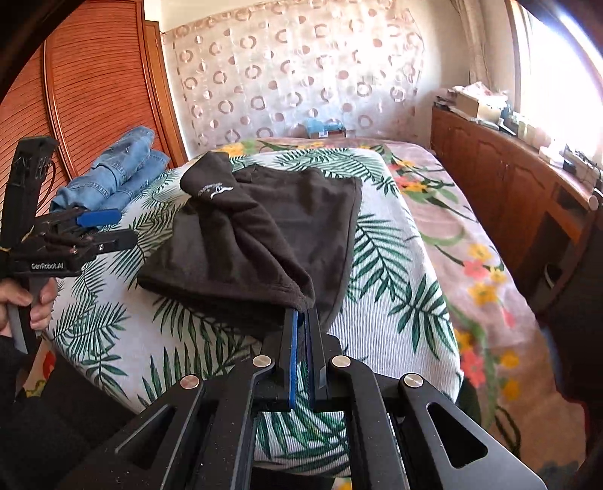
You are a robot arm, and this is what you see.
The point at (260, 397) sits 2.5 inches from the camera.
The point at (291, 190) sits 12.0 inches from the camera.
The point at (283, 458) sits 4.1 inches from the camera.
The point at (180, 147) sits 78.1 inches from the camera.
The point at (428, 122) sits 64.0 inches from the camera.
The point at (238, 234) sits 8.4 inches from the camera.
